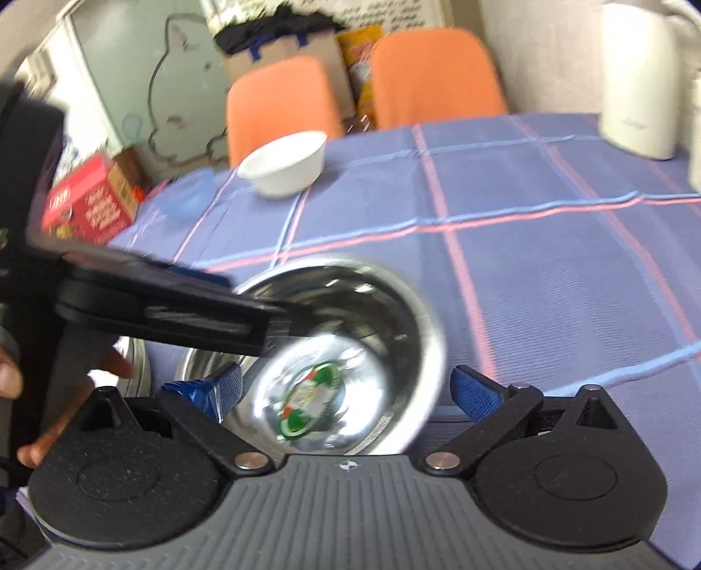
Give me the direct distance from the spot at (225, 229) to the red box at (87, 201). Answer in millimetres. -> ~340 mm
Is the red box at (87, 201) further back in the scene than the spot at (440, 208)? -> Yes
What is the true 3D distance from the spot at (440, 208) to the spot at (405, 261)? Answer in millimetres. -> Roughly 78 mm.
For this image, is the camera closer to the spot at (405, 261) or not, when compared with the spot at (391, 88)? -> Yes
